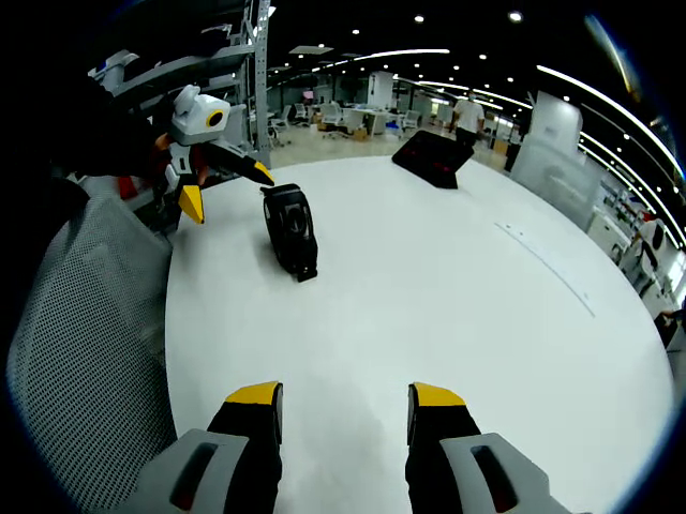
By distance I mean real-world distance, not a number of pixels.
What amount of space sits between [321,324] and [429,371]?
10.8cm

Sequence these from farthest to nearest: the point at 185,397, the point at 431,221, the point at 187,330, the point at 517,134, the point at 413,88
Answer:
the point at 413,88 → the point at 517,134 → the point at 431,221 → the point at 187,330 → the point at 185,397

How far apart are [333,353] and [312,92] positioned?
6.363 m

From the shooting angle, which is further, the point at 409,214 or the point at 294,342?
the point at 409,214

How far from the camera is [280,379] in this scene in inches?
6.56

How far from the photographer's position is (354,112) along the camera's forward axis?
350.7cm

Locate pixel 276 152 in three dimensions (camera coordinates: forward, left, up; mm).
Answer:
(2958, 1039, 1796)

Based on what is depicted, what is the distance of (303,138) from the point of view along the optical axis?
140.50 inches

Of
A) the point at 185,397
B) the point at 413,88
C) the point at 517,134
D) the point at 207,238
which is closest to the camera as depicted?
the point at 185,397

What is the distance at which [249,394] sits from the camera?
87mm

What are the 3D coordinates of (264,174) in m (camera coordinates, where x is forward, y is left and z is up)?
(0.299, 0.120, 0.145)

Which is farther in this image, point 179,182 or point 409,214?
point 409,214

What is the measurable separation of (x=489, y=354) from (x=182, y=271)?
0.379 meters

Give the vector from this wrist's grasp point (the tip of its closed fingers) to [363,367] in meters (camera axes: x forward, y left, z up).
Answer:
(0.053, -0.012, -0.019)

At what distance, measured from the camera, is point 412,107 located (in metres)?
4.639

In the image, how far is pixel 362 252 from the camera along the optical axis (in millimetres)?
285

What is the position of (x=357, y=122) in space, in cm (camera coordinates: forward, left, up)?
(360.8, -22.9, 282.2)

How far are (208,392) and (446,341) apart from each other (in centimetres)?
22.2

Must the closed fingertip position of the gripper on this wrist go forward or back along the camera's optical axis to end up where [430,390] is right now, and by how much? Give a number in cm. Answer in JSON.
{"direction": "back", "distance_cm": 3.9}

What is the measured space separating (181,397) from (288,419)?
0.332 feet

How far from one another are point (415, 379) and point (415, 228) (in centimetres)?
23.0

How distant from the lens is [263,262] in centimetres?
26.6

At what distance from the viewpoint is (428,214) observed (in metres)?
0.364

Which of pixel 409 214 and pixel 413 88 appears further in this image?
pixel 413 88

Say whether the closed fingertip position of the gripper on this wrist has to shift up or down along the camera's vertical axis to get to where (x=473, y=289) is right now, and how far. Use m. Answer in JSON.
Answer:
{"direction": "up", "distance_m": 0.040}

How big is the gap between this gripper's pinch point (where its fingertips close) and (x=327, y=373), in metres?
0.056

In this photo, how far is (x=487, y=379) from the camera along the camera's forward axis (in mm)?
165
